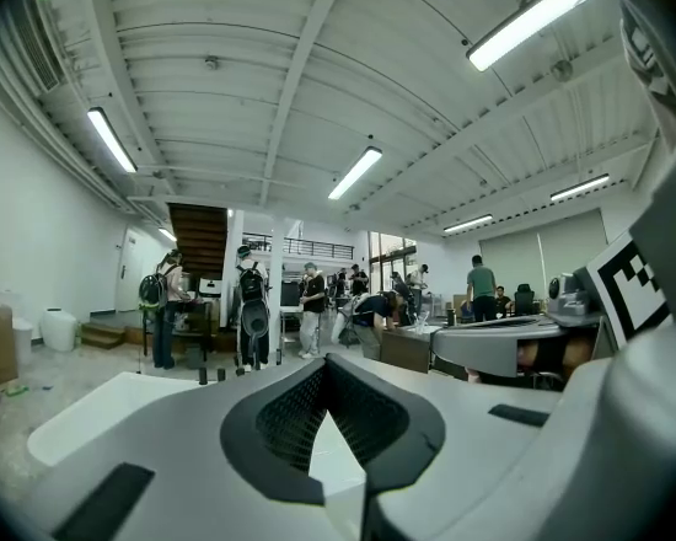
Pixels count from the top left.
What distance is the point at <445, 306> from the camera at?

545.8 cm

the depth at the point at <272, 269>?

317.7 cm

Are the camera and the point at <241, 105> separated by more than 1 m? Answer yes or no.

yes

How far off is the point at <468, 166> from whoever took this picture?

221.5 cm

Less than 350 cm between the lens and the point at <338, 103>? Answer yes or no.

yes

